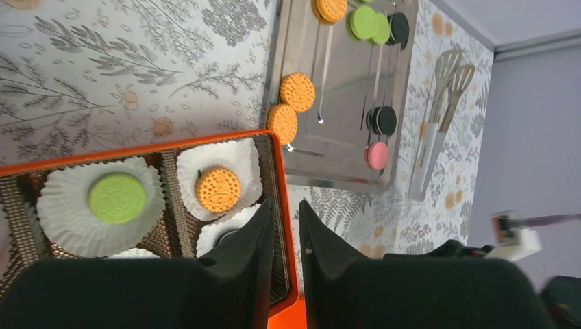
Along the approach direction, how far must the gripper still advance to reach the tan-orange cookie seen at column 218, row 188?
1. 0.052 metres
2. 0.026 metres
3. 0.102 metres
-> 3.
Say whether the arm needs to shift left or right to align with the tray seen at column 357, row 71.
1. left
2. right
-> 2.
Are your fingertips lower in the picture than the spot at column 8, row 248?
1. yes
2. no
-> 2.
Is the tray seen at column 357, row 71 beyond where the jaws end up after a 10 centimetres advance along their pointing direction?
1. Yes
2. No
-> 1.
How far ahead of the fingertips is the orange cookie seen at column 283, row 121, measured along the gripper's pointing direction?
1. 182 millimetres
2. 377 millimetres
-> 1.
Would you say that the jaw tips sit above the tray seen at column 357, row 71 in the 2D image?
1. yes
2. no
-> 2.
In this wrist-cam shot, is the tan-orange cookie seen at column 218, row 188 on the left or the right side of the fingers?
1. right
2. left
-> 2.
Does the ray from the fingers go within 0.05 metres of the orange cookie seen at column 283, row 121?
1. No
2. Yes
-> 1.
